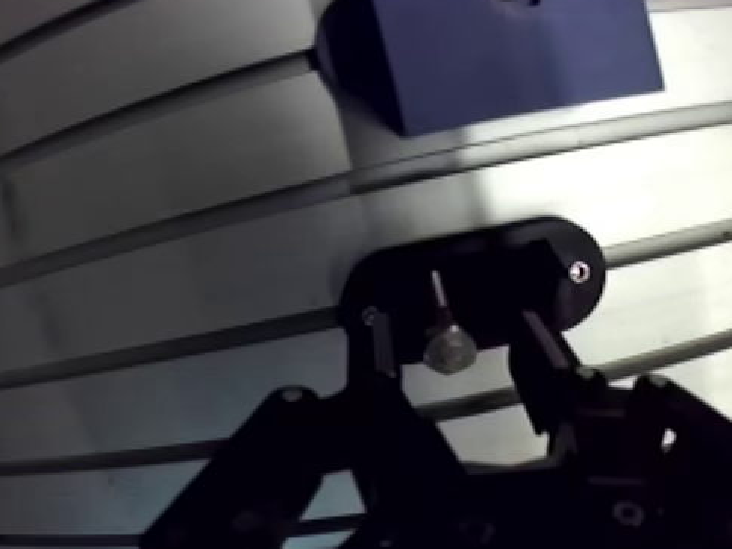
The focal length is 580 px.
- What's the as-the-crow-flies distance from the surface at (191, 399) to the surface at (614, 62)?
[1] 158 centimetres
[2] 41 centimetres
[3] 21 centimetres
[4] 81 centimetres
- 3
- Can you tell me which is farther away, the surface at (591, 182) or the surface at (614, 62)?
[1] the surface at (591, 182)
[2] the surface at (614, 62)
- 1
- Say the depth of the surface at (478, 203).
[1] 16 centimetres
[2] 22 centimetres
- 2
- How far is the surface at (191, 399) from where the picture was taken?
[1] 50 centimetres
[2] 12 centimetres
[3] 24 centimetres
[4] 6 centimetres
- 3
- What's the straight distance from the surface at (473, 405) over to the surface at (591, 182)?
[1] 20 centimetres
[2] 10 centimetres
- 2
